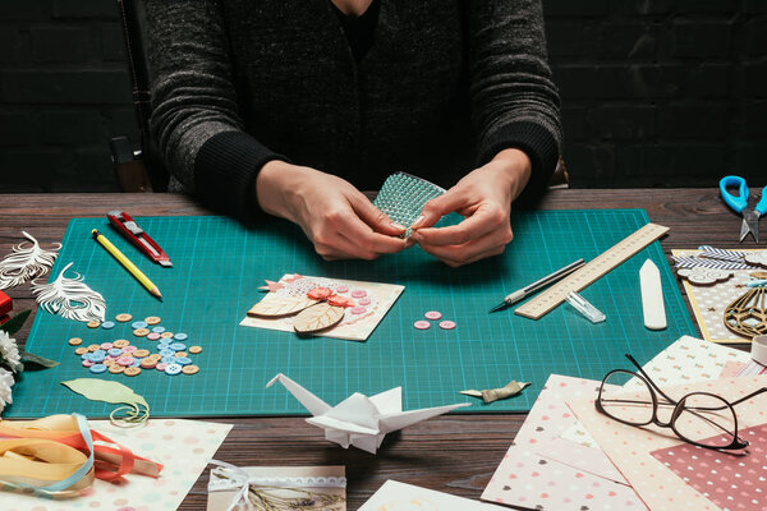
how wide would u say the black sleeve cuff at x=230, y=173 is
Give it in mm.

approx. 93 millimeters

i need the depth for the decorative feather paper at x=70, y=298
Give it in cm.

approx. 121.0 centimeters

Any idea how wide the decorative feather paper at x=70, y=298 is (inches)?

approx. 1.8 inches

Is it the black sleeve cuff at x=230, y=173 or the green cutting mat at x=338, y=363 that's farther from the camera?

the black sleeve cuff

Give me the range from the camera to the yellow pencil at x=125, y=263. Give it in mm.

approx. 1281 millimeters

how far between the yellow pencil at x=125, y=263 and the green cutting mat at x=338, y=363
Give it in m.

approx. 0.294 meters

